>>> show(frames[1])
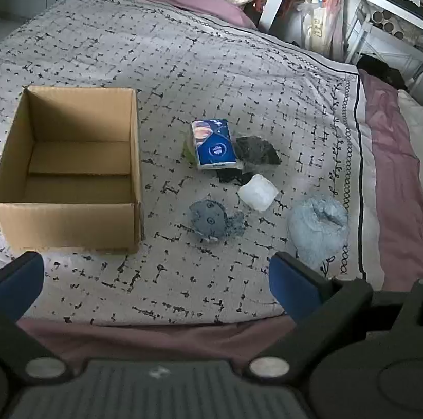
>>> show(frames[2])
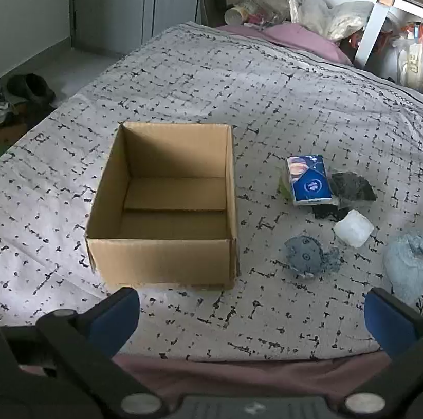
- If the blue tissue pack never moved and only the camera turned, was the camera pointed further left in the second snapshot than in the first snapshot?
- Yes.
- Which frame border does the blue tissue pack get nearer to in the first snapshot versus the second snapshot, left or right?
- Left.
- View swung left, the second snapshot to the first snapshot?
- No.
